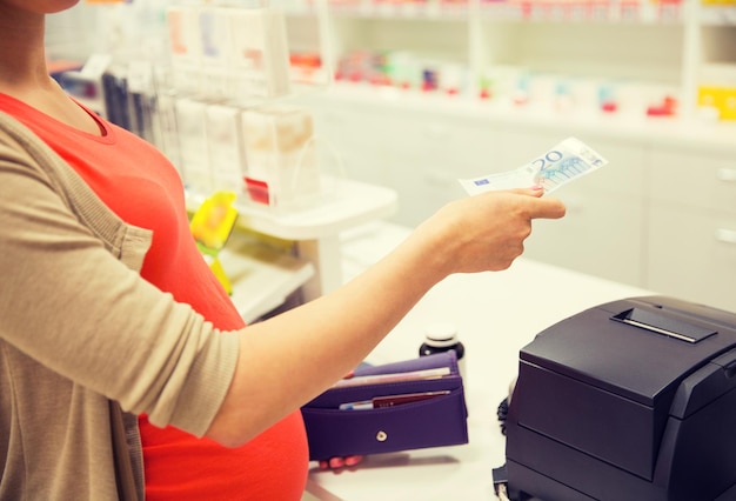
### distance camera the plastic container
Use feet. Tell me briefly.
Roughly 4.2 feet from the viewpoint.

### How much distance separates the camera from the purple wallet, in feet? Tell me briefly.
About 4.0 feet.

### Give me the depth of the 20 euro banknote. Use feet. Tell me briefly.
Its depth is about 3.9 feet.

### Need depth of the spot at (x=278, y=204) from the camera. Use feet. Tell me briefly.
Roughly 4.8 feet from the viewpoint.

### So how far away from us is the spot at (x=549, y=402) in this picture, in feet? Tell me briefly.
Approximately 3.7 feet.

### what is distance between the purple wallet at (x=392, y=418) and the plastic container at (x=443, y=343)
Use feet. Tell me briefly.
Just about 0.4 feet.

